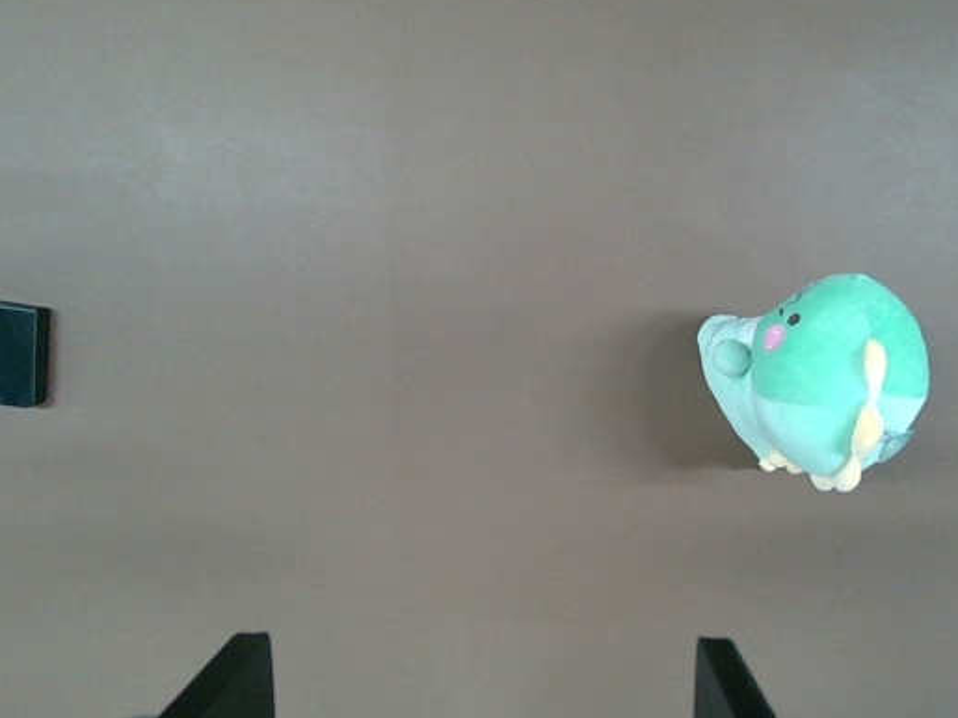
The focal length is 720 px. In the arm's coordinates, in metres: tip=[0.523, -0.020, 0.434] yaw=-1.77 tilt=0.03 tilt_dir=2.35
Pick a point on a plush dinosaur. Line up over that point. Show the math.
Plush dinosaur: at (821, 380)
Spot straight below the gripper: (530, 390)
Gap right in the image ≈ 0.174 m
Gap up in the image ≈ 0.029 m
Image right, in the arm's axes = (cos(yaw), sin(yaw)) = (cos(-1.77), sin(-1.77)) = (-0.198, -0.980)
Image up, in the arm's axes = (-sin(yaw), cos(yaw)) = (0.980, -0.198)
Move = gap right × image right + gap up × image up = 0.174 × (-0.198, -0.980) + 0.029 × (0.980, -0.198) = (-0.006, -0.176) m
Goal = tip + move = (0.523, -0.020) + (-0.006, -0.176) = (0.517, -0.196) m
Length of the move = √((-0.006)² + (-0.176)²) = 0.176 m
Lined up to begin with (within 0.02 m)? 0.176 ≥ 0.02, so no
